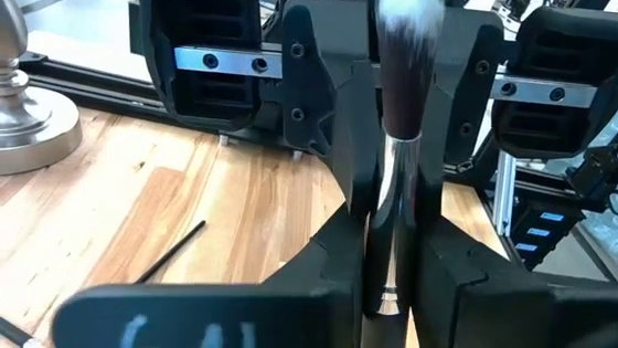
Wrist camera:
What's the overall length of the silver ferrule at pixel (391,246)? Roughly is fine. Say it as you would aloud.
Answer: forty-two millimetres
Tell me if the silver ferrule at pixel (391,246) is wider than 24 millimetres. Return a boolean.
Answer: false
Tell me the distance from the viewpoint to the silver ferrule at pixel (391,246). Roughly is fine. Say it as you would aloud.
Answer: eighty-three millimetres
